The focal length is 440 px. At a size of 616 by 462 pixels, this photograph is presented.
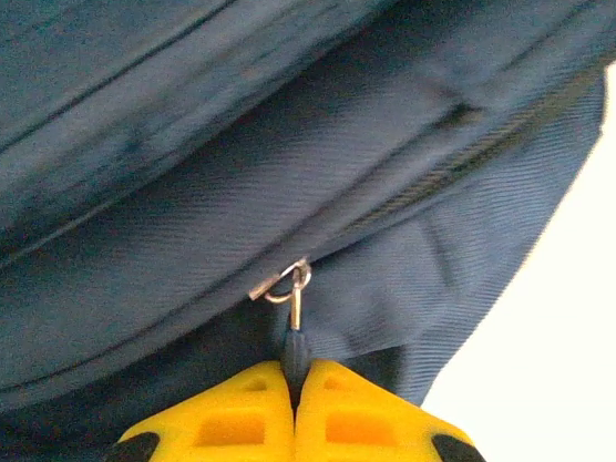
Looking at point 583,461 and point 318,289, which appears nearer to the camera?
point 318,289

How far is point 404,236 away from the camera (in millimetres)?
99

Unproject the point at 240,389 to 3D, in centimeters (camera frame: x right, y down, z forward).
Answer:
(-1.2, 2.9, 7.8)

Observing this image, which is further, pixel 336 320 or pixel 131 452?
pixel 336 320

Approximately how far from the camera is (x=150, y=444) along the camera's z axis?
0.060 metres

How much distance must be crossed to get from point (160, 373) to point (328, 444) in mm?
48

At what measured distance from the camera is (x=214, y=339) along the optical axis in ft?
0.314

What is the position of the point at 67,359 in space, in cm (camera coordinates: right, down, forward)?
(-4.4, 2.4, 7.8)

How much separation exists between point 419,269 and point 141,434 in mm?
66

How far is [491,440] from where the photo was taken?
233 mm

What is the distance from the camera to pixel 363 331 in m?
0.100

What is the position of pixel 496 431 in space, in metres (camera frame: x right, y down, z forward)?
(0.101, 0.107, 0.236)

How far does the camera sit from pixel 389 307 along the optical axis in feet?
0.326

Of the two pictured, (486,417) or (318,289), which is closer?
(318,289)

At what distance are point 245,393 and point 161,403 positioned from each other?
29mm

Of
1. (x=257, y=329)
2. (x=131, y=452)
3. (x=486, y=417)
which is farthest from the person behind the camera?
(x=486, y=417)

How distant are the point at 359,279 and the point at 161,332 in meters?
0.043

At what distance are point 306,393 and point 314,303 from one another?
0.024 meters

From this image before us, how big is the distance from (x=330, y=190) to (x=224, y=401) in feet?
0.139

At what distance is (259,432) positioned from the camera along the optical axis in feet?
0.233

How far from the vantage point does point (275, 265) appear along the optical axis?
83 millimetres

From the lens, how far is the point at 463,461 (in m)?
0.058

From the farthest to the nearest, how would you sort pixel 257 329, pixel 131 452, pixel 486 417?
pixel 486 417 → pixel 257 329 → pixel 131 452
